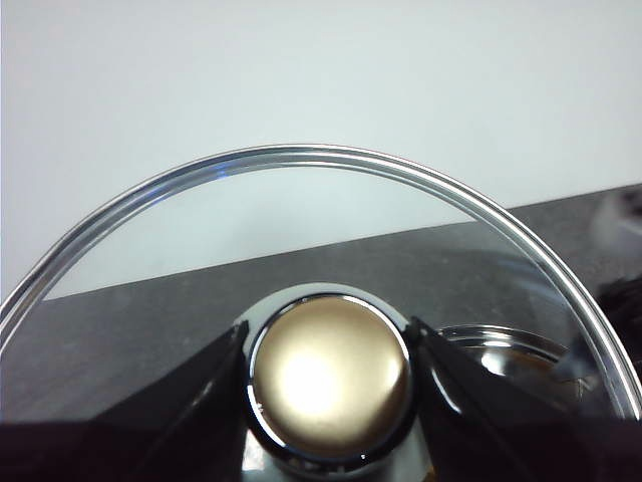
Query: Who's closer to the camera, point (585,346) or point (468,460)?
Result: point (468,460)
Query: Quick sanity check: point (15,253) more than 100 cm out from the camera? Answer yes or no.
Result: no
Query: So how far away from us is point (72,397) in this picture? Report lengths in centimetres. Digits only.
Result: 62.2
Query: How far off is point (468,460) from point (595,326)? Report lengths in centimetres. Digits only.
Result: 10.9
Query: How far away does point (166,192) sit from the point where this was shot? Report lengths in centimetres. Digits only.
Result: 18.7
